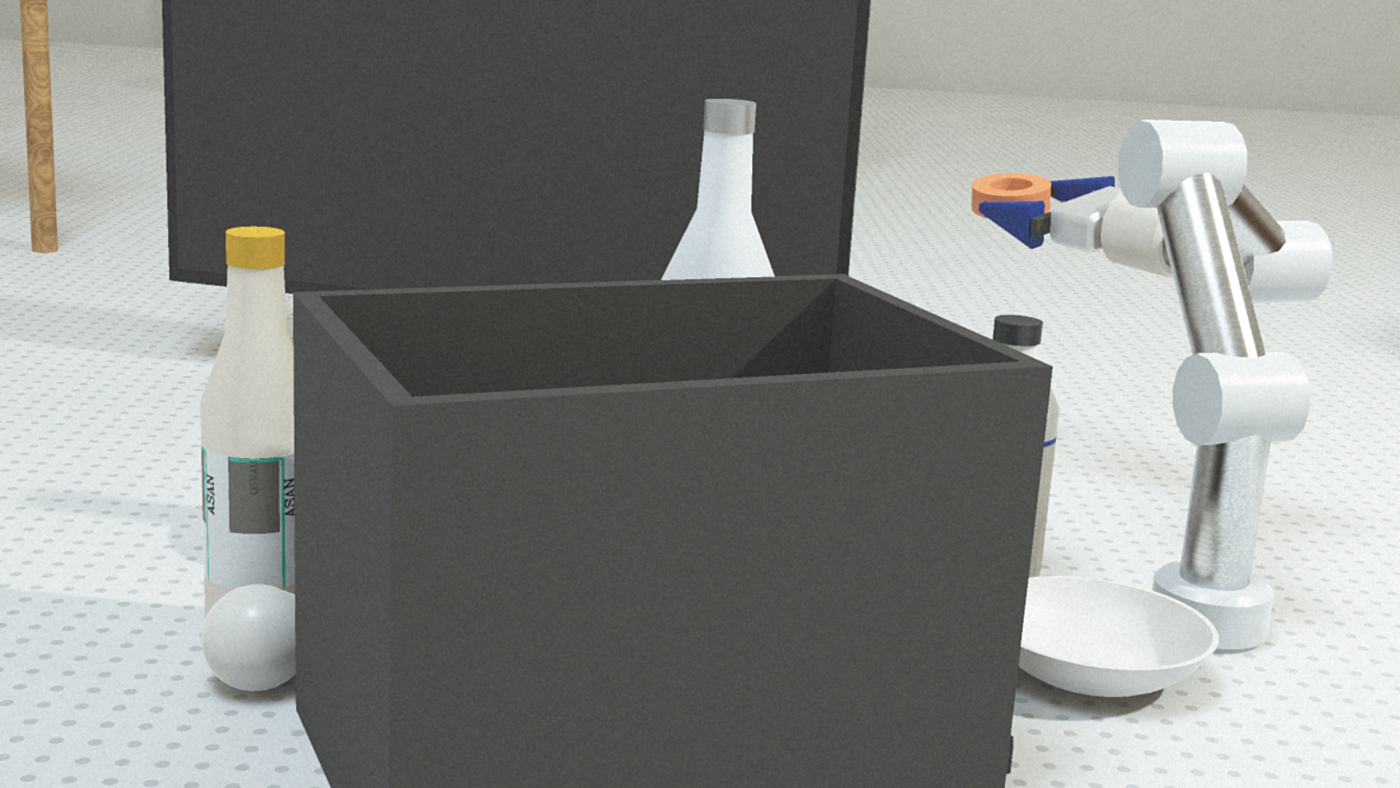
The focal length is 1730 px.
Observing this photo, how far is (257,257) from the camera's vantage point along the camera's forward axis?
90.5 cm

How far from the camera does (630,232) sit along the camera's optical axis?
1.390 meters

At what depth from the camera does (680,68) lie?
1347 millimetres

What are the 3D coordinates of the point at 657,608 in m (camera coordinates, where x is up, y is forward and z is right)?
(-0.090, 0.728, -0.018)

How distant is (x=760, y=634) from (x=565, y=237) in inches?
27.68

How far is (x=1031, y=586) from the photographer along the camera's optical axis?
3.407ft

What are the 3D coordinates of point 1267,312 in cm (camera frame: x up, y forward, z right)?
(9.4, 199.6, 65.4)

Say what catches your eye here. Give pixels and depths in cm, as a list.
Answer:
- bulb [251,637]: 88.2 cm

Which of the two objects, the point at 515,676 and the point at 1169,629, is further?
the point at 1169,629

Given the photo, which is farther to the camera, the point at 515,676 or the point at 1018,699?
the point at 1018,699

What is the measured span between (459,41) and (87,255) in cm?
75.0

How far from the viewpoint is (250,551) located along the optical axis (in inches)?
36.71

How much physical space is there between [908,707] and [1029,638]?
0.242 metres

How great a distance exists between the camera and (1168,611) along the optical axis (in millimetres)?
1019

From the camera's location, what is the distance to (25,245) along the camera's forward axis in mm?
1967

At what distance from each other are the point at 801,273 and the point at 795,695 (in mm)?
642

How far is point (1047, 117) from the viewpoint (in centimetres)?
396.3

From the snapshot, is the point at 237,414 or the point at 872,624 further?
the point at 237,414
